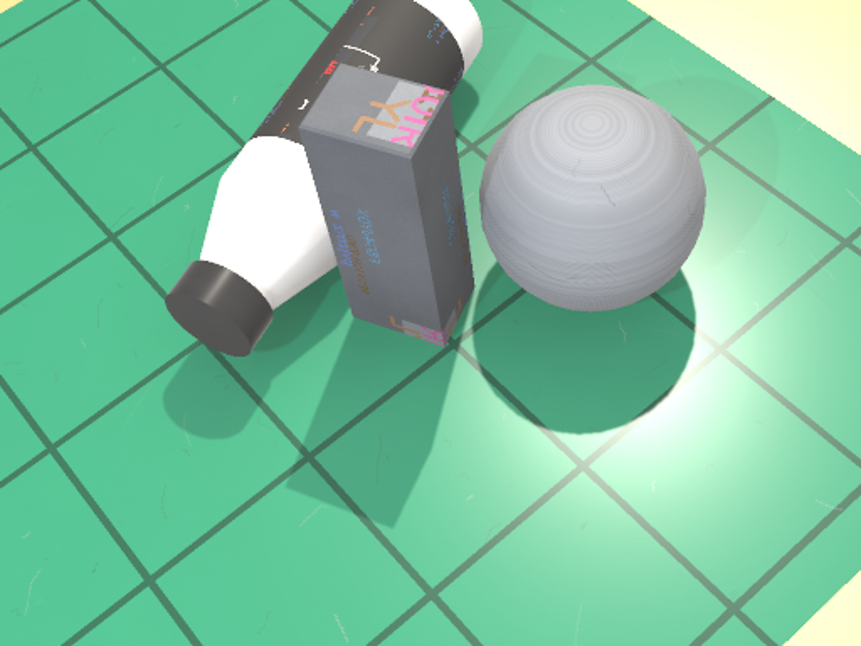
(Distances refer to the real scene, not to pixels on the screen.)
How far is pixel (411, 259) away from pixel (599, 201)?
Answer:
Approx. 5.5 cm.
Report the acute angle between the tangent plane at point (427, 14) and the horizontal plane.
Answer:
Approx. 32°.
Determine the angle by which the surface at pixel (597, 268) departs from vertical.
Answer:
Approx. 15°.
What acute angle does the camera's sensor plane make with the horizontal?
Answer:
Approx. 34°.
